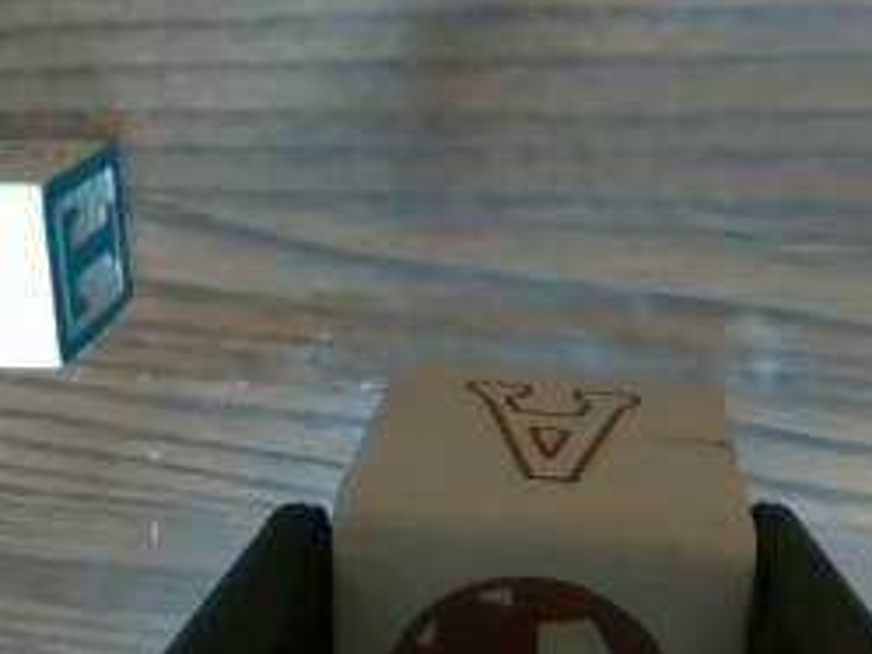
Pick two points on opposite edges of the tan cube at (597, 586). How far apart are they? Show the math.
Actual size ~ 3.0 cm
Edge pixels: (333, 582), (750, 589)
Size in pixels = sqrt((750 - 333)**2 + (589 - 582)**2) = 417 px
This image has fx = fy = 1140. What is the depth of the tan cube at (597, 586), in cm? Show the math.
Distance from the camera = focal length * actual size / size in pixels = 1140 * 3.0 / 417 = 8.2 cm
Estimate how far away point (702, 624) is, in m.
0.080
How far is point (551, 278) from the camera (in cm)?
19.6
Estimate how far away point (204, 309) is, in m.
0.201
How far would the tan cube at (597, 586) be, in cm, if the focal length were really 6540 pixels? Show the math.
Distance from the camera = focal length * actual size / size in pixels = 6540 * 3.0 / 417 = 47.1 cm
